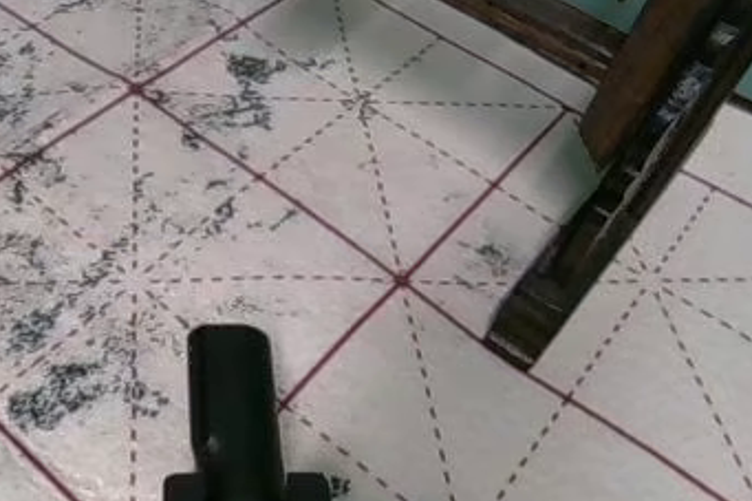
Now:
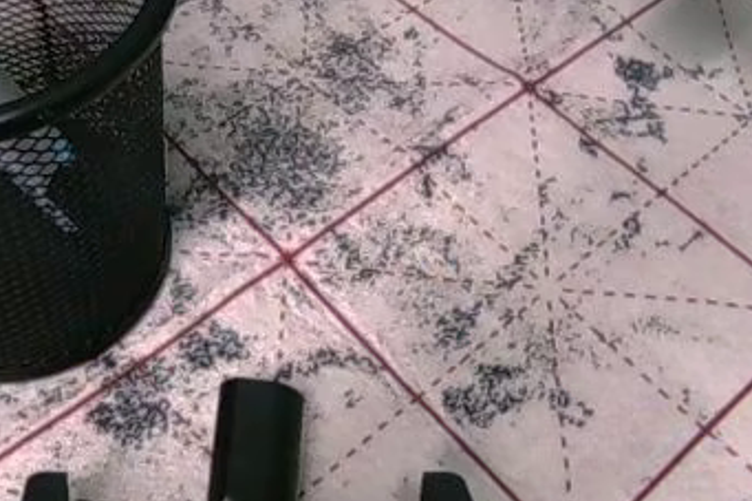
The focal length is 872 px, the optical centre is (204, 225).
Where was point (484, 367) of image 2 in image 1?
[57, 367]
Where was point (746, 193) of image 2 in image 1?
[343, 170]
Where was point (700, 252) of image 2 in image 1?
[291, 230]
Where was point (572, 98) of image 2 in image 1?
[180, 96]
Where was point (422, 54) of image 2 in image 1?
[35, 67]
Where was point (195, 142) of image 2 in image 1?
out of view
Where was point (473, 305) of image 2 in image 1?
[53, 306]
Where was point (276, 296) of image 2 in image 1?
out of view
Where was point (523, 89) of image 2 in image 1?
[130, 91]
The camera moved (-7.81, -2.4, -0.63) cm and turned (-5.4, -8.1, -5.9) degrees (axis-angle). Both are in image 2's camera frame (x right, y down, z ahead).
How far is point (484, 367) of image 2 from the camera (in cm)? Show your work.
Match in image 1: (57, 367)
Lens distortion: small
With the camera's turn undone = (57, 367) rotated by (5.4, 8.1, 5.9) degrees = (173, 273)
Shift in x = 173 - 484 = -311 px
Pixels from centre = 173 - 204 = -31 px
Depth = (focal length * move right - pixels from centre * move ahead) / shift = (872 * (-7.81) - (-31) * (-0.63)) / (-311) = (-6810.32 - 19.53) / (-311) = -6829.85 / (-311) = 22.0 cm
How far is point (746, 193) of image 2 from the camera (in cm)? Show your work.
Match in image 1: (343, 170)
Lens distortion: small
With the camera's turn undone = (343, 170) rotated by (5.4, 8.1, 5.9) degrees = (485, 105)
Shift in x = 485 - 746 = -261 px
Pixels from centre = 485 - 204 = 281 px
Depth = (focal length * move right - pixels from centre * move ahead) / shift = (872 * (-7.81) - 281 * (-0.63)) / (-261) = (-6810.32 - (-177.03)) / (-261) = -6633.29 / (-261) = 25.4 cm
